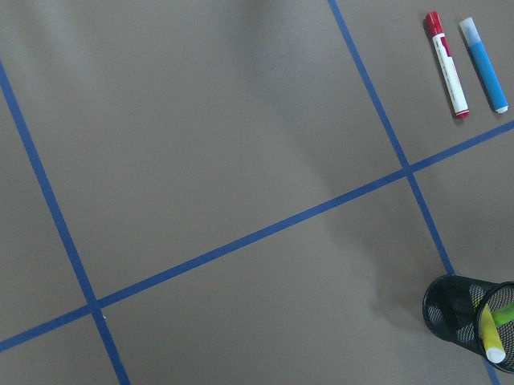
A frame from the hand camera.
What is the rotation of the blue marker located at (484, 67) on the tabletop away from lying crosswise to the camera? 69 degrees
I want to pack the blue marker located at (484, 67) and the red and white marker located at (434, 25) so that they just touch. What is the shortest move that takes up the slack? 33 millimetres
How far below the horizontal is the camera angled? 80 degrees
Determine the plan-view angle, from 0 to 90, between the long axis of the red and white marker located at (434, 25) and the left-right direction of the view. 74 degrees
